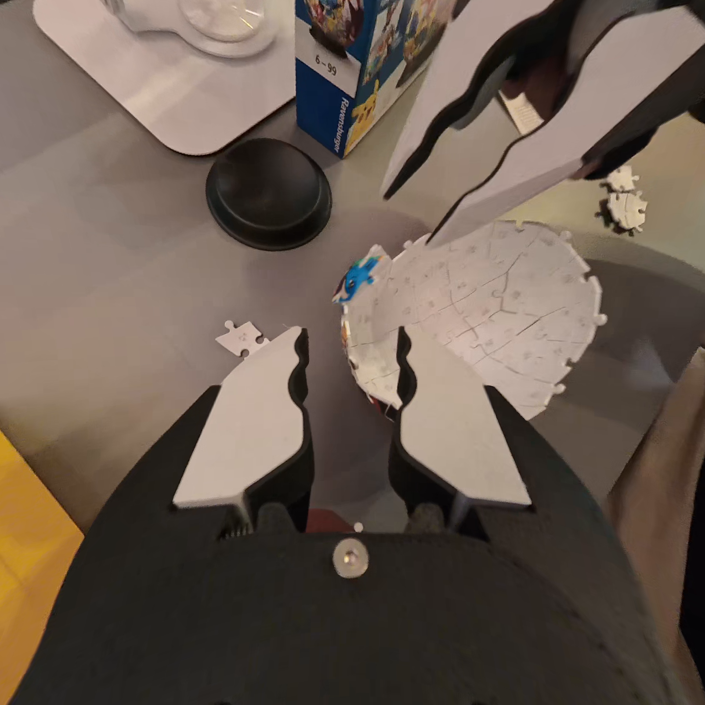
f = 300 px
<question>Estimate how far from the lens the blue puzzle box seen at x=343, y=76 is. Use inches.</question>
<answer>7.3 inches.</answer>
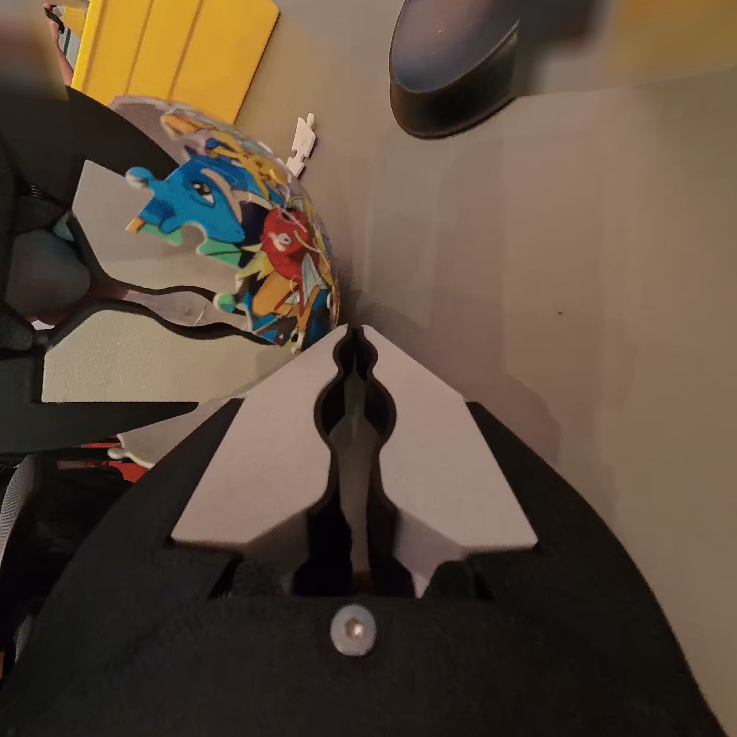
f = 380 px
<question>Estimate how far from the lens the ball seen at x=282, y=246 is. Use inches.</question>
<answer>4.3 inches.</answer>
